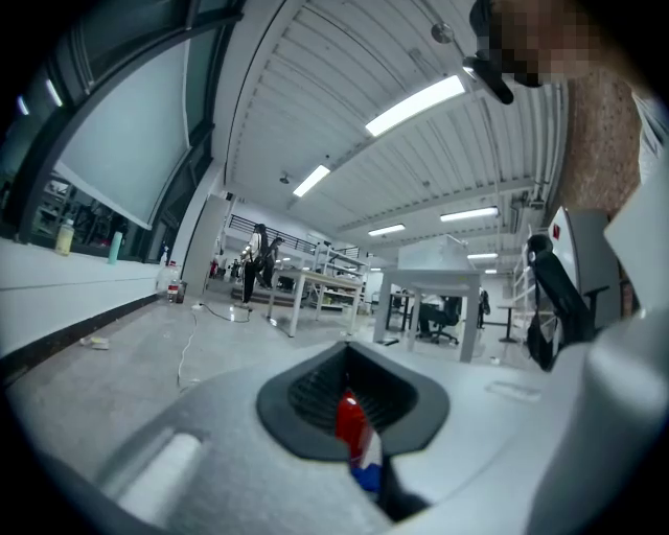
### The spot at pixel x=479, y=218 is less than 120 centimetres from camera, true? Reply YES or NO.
NO

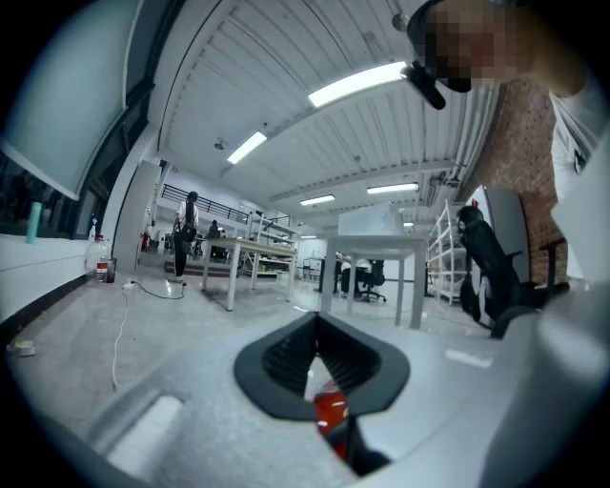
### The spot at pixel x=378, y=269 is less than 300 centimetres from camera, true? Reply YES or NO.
YES

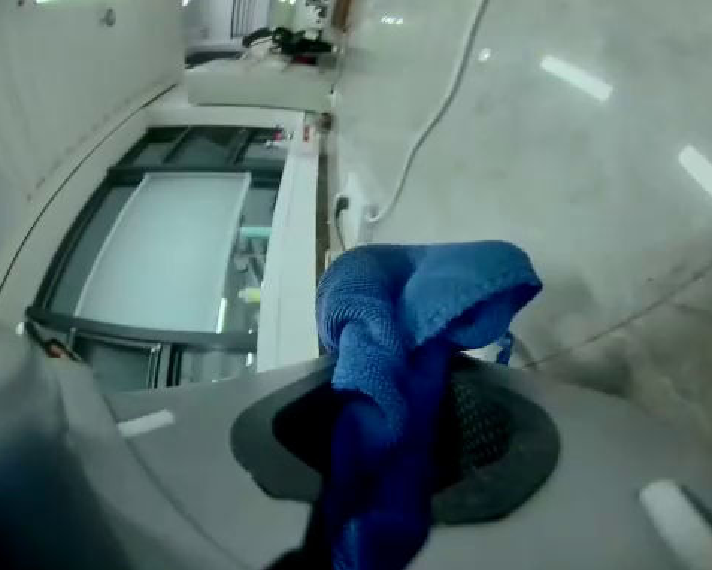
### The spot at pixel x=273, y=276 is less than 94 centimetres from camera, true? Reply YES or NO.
NO

